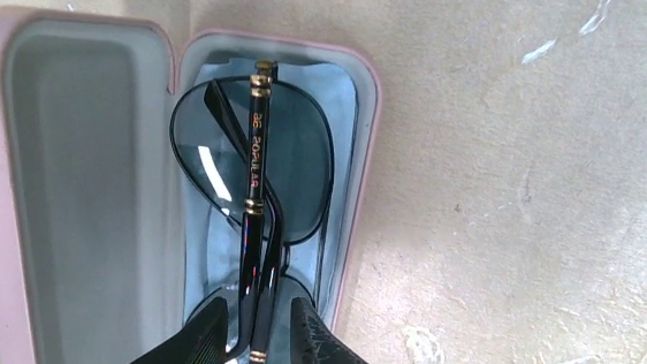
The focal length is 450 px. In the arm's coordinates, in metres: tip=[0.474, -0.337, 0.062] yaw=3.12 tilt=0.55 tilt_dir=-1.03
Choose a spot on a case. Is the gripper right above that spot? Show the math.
Case: pixel (73, 111)
Spot straight below the gripper: (271, 292)
Error right in the picture ≈ -0.044 m
Error up in the picture ≈ 0.063 m
Picture right, in the arm's axes = (cos(yaw), sin(yaw)) = (cos(3.12), sin(3.12)) = (-1.000, 0.022)
Picture up, in the arm's axes = (-sin(yaw), cos(yaw)) = (-0.022, -1.000)
Move = error right × picture right + error up × picture up = -0.044 × (-1.000, 0.022) + 0.063 × (-0.022, -1.000) = (0.043, -0.064) m
Goal = tip + move = (0.474, -0.337) + (0.043, -0.064) = (0.517, -0.401) m
Distance to move = √(0.043² + (-0.064)²) = 0.077 m
Lined up (within 0.02 m)? 0.077 ≥ 0.02, so no
